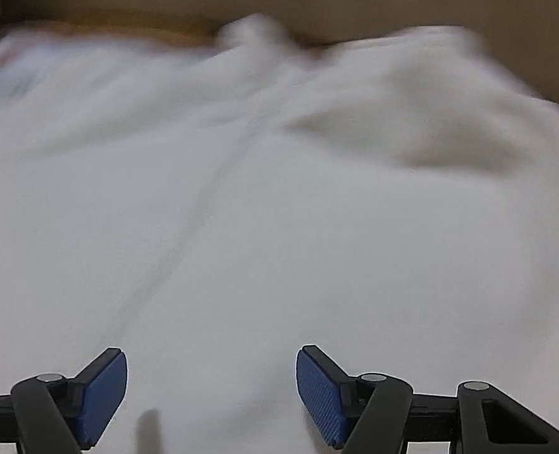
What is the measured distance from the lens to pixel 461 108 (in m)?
0.24

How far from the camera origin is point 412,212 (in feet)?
0.75

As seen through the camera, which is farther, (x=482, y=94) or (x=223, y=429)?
(x=482, y=94)

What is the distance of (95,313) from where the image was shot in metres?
0.21

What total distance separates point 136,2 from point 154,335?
0.52 meters

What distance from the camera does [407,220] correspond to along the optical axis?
0.740ft

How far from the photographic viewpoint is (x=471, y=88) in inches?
9.84

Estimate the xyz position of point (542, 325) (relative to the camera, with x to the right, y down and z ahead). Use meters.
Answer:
(0.117, 0.041, 0.177)

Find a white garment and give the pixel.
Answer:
[205,206]

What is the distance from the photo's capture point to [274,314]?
0.20 meters

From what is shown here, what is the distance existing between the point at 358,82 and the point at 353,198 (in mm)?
90

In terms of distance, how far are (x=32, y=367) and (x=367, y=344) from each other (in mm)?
150

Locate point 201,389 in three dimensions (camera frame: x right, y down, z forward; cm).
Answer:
(-3.0, 6.4, 17.3)

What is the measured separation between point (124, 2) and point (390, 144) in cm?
48.2

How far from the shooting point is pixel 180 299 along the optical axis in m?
0.21

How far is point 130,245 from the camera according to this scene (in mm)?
237

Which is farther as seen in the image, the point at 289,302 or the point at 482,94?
the point at 482,94

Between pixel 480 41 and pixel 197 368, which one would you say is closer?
pixel 197 368
